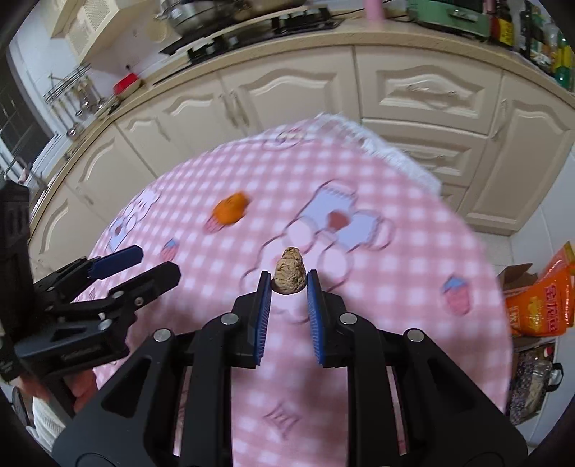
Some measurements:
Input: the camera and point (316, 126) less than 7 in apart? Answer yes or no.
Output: no
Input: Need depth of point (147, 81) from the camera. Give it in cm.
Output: 117.8 cm
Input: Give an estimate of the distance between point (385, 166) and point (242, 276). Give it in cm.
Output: 17.5 cm
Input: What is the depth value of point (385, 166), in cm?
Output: 20.9 cm
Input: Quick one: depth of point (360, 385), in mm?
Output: 47 mm
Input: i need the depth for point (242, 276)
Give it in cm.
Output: 18.2 cm
